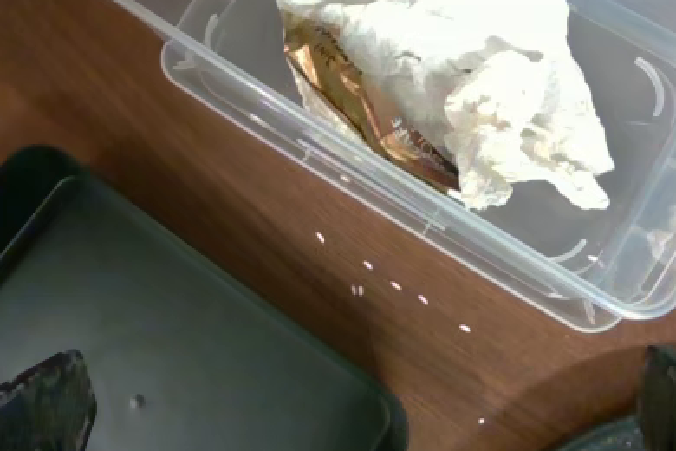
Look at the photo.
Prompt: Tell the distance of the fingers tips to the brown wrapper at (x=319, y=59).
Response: Approximately 0.267 meters

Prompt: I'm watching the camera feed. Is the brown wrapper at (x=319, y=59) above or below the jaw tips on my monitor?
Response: Above

